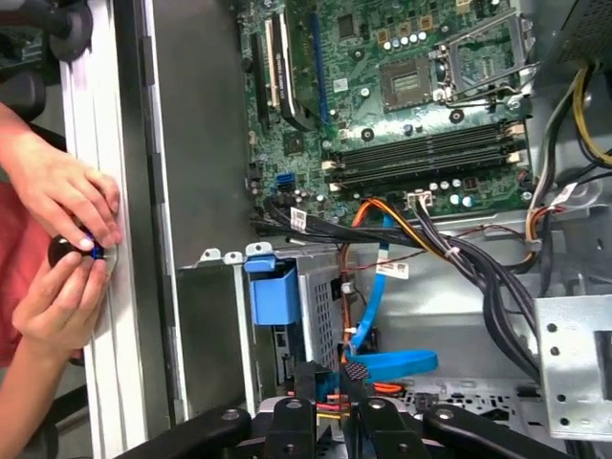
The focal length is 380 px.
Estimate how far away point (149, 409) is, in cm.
23.0
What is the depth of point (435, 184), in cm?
30.8
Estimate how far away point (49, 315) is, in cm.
41.9
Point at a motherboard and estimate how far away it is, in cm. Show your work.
Position in the image: (389, 99)
Endpoints: (247, 113), (528, 105)
Apparent size = √((528 − 247)² + (113 − 105)²) = 281 px
Physical size ≈ 25.1 cm
Depth = focal length × physical size ÷ apparent size = 380 × 25.1 ÷ 281 = 33.9 cm
